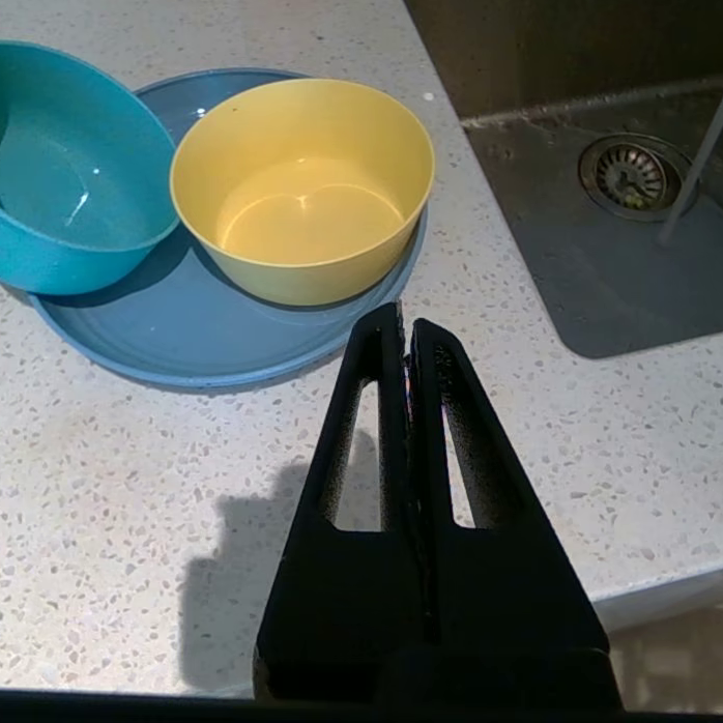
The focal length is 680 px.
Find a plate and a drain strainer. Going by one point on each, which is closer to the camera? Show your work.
Plate: pixel (169, 327), depth ≈ 31.5 cm
Drain strainer: pixel (634, 167), depth ≈ 61.0 cm
Compare the depths: 31.5 < 61.0
Answer: plate
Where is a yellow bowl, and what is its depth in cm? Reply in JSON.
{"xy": [302, 165], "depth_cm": 34.8}
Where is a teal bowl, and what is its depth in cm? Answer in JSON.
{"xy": [45, 149], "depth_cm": 32.1}
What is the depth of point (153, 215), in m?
0.323
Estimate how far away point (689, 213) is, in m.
0.577
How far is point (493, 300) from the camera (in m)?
0.332
